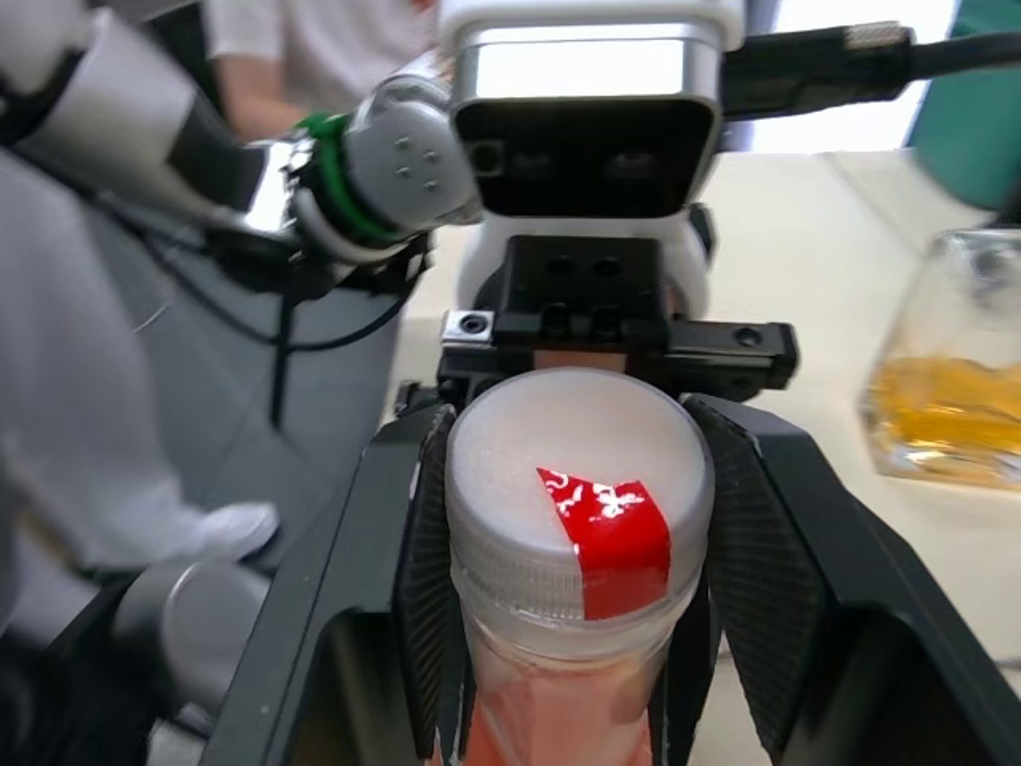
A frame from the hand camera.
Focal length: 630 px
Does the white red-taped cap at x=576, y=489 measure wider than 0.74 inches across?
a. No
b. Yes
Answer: b
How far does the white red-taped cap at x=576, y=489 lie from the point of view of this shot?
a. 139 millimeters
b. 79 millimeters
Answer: b
